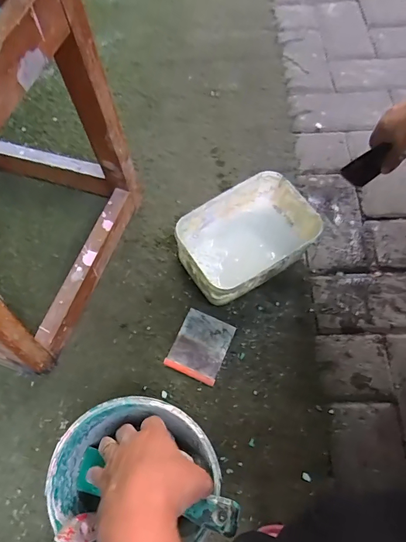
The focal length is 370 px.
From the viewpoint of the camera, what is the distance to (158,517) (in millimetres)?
216

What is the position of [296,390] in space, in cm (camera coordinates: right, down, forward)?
(13.6, 18.7, 55.3)

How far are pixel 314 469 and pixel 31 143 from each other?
781 mm

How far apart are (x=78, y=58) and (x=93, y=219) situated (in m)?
0.274

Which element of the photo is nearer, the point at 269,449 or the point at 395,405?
the point at 269,449

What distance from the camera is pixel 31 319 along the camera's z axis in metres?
0.566

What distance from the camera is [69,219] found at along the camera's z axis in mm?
671

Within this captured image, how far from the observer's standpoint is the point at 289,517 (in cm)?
46.9

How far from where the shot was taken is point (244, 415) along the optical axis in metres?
0.521

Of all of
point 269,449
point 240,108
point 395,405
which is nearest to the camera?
point 269,449

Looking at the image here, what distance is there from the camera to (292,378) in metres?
0.561

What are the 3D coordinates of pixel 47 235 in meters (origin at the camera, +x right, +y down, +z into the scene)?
(-0.283, -0.055, 0.654)

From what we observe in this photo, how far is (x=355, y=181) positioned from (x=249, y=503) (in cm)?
49.6

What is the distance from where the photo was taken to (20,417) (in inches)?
19.24

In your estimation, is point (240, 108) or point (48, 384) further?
point (240, 108)

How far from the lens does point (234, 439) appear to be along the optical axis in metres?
0.504

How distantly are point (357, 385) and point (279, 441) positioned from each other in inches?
5.99

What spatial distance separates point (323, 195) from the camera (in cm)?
74.8

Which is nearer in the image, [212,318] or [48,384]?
[48,384]

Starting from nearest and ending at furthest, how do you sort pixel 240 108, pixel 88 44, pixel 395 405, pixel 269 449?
pixel 88 44, pixel 269 449, pixel 395 405, pixel 240 108

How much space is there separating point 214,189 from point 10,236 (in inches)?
15.06

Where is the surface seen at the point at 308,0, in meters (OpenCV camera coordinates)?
(0.245, -0.644, 1.102)

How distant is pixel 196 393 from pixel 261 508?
17.8 centimetres
